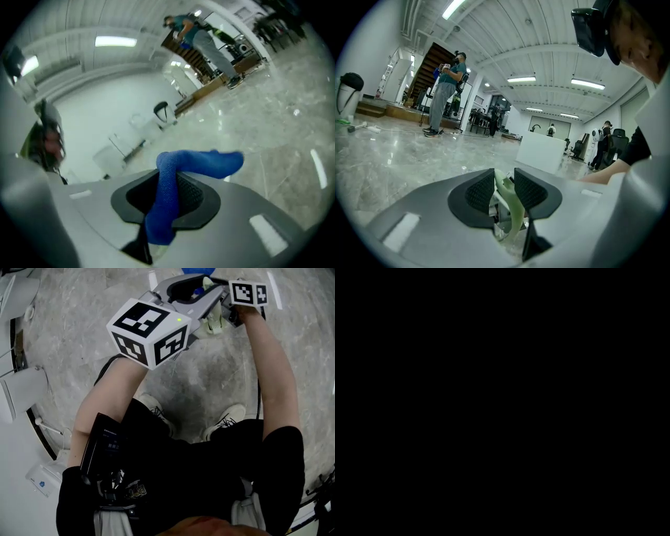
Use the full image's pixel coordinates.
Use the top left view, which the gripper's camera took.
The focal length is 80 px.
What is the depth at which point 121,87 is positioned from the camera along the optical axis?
7.501 feet

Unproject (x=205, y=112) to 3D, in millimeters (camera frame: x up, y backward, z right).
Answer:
(269, -1072, 550)

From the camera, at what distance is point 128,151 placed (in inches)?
72.56

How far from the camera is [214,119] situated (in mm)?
695

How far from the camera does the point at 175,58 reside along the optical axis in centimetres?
324.8

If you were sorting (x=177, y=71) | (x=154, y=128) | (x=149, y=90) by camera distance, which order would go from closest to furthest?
(x=154, y=128), (x=149, y=90), (x=177, y=71)

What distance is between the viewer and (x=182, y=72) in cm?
376.1

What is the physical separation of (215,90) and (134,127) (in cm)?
258.2

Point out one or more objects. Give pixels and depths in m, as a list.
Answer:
- blue cloth (181, 167): 0.084 m

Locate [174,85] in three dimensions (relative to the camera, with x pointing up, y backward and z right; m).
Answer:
(2.520, -3.998, 0.322)

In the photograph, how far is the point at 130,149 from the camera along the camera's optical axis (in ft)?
6.204

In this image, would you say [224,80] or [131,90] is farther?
[131,90]

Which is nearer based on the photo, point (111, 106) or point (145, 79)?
point (111, 106)

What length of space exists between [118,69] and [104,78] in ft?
2.466

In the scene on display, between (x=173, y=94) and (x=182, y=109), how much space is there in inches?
49.62

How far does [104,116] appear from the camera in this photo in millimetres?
1750

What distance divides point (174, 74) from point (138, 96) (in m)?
2.900

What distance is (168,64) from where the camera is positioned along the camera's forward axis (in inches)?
137.74
